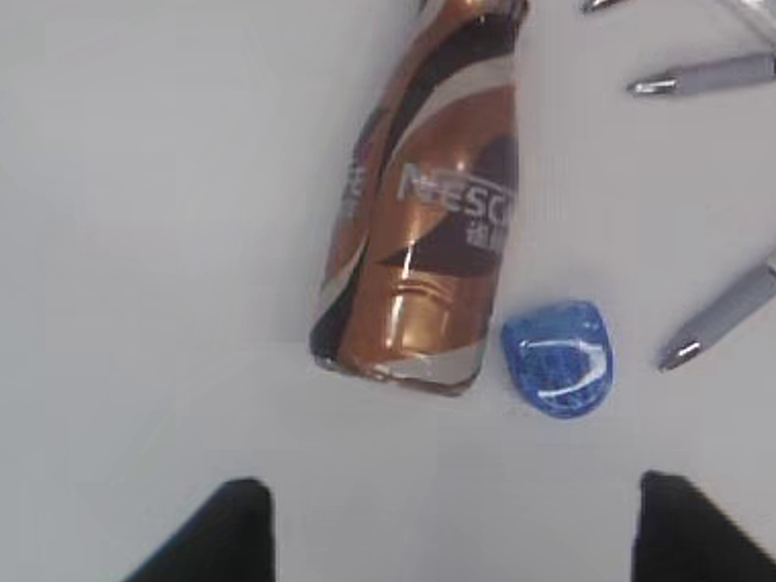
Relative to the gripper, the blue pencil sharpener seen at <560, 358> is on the right.
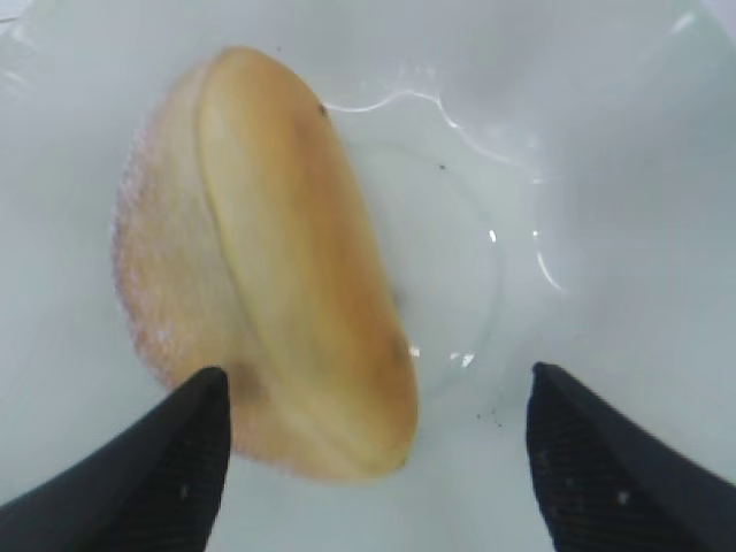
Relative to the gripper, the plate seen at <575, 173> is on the right.
